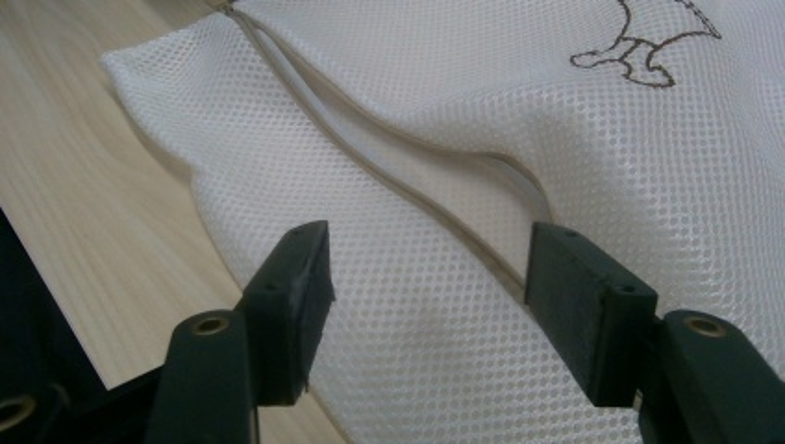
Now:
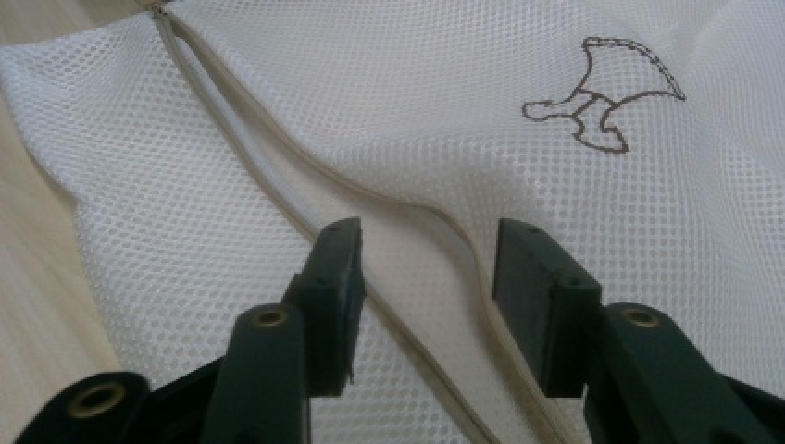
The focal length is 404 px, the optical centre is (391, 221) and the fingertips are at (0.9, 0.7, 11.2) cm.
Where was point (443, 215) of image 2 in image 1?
[508, 159]
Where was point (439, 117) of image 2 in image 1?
[497, 77]
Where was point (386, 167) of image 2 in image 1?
[455, 121]
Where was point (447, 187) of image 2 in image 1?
[513, 132]
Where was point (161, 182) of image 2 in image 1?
[258, 152]
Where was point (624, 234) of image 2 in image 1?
[680, 155]
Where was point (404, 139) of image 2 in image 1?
[469, 95]
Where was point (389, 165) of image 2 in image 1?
[458, 119]
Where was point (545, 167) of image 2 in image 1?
[602, 103]
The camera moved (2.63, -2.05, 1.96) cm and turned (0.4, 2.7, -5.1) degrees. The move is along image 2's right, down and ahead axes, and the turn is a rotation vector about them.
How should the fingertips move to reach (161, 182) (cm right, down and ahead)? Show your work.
Match in image 1: (258, 152)
Lens distortion: small
Corrected for the turn = (258, 152) rotated by (-0.4, -2.7, 5.1) degrees = (243, 141)
Shift in x = 243 - 161 = 82 px
Pixels from centre = 243 - 391 = -148 px
Depth = (focal length * move right - pixels from centre * move ahead) / shift = (404 * 2.63 - (-148) * 1.96) / 82 = (1062.52 - (-290.08)) / 82 = 1352.6 / 82 = 16.5 cm
Right of the camera = (x - centre x) * depth / focal length = (161 - 391) * 16.5 / 404 = -9.4 cm
Down from the camera = (y - centre y) * depth / focal length = (182 - 221) * 16.5 / 404 = -1.6 cm
From the fingertips = (right, down, depth) - fingertips = (-9.4, -1.6, 16.5) - (0.9, 0.7, 11.2) = (-10.3, -2.3, 5.3) cm
Would the fingertips close on that exact spot? no
